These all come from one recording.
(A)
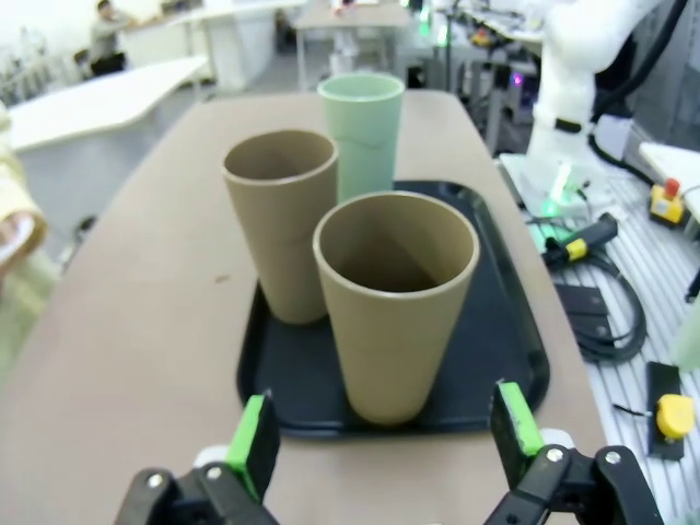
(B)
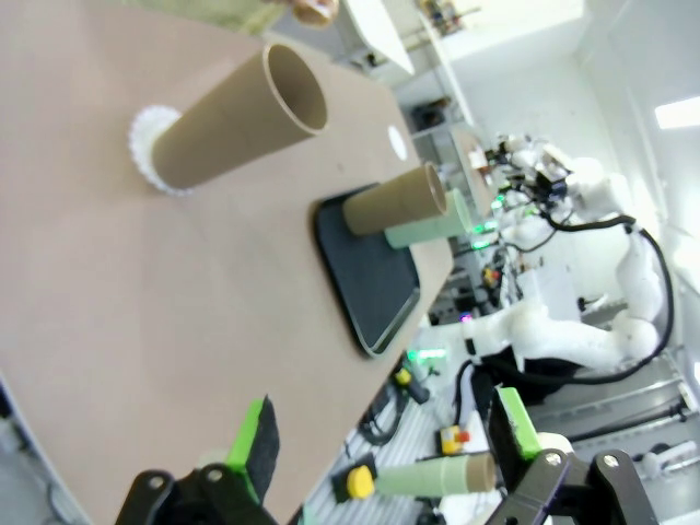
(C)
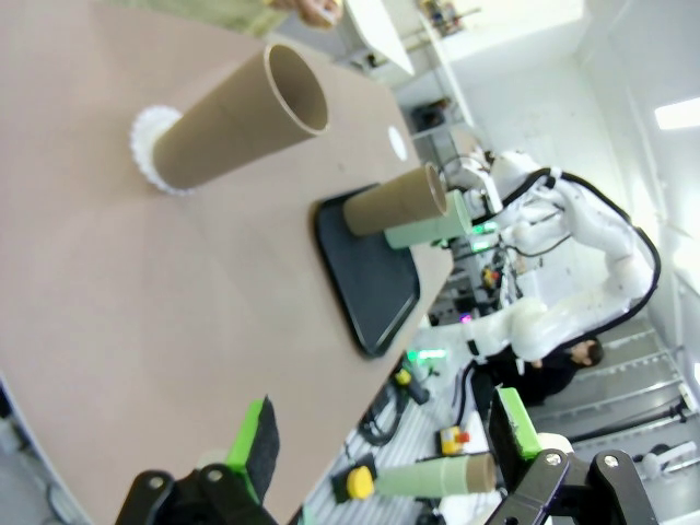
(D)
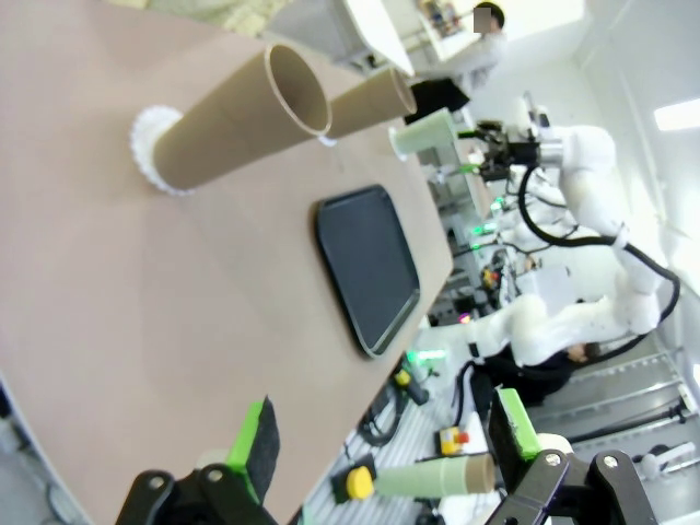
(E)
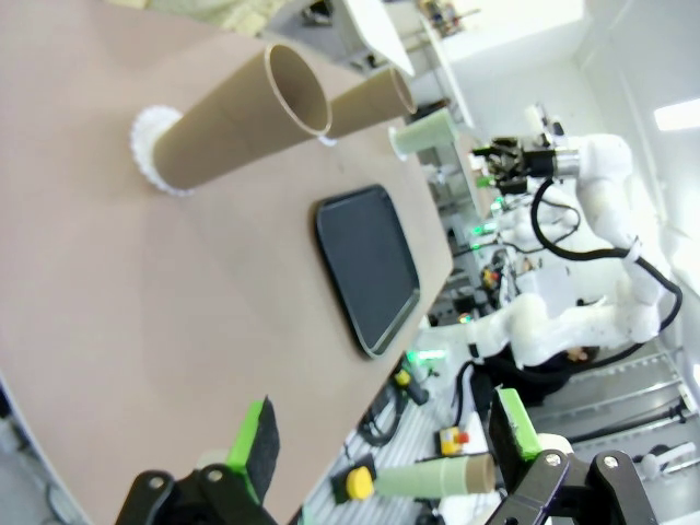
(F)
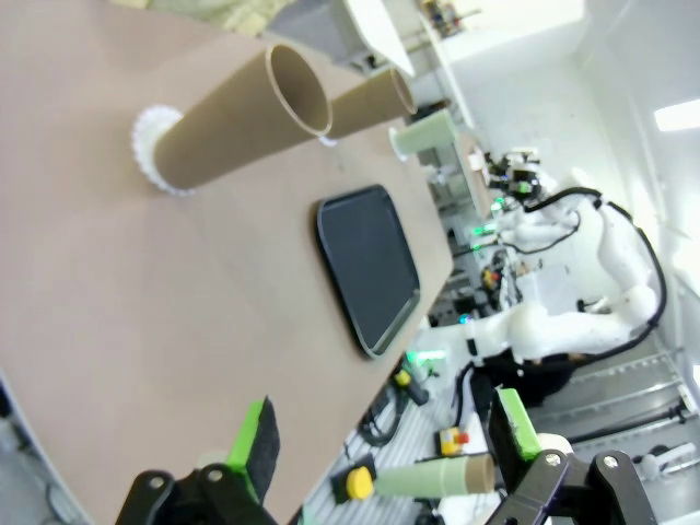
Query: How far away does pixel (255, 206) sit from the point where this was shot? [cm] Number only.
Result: 46.8
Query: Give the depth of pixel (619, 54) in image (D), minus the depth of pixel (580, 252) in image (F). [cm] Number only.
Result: -93.5
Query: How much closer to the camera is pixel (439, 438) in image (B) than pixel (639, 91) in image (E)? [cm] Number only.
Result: 175.2
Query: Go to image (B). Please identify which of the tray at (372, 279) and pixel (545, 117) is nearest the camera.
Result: tray at (372, 279)
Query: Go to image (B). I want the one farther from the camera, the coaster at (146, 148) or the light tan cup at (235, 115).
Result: coaster
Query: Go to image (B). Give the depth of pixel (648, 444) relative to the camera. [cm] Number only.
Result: 247.5
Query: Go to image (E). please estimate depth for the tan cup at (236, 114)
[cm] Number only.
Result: 28.4
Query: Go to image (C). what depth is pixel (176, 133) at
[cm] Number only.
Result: 31.9
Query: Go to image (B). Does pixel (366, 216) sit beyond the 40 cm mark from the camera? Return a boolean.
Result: true
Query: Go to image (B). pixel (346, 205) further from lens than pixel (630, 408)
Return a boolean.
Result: false
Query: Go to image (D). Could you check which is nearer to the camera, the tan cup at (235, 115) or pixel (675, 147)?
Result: tan cup at (235, 115)
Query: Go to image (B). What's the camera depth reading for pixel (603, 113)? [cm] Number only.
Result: 391.4
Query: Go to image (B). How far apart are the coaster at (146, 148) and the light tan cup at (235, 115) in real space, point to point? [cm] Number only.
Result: 12.2
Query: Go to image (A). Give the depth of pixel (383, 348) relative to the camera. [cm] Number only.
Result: 20.8
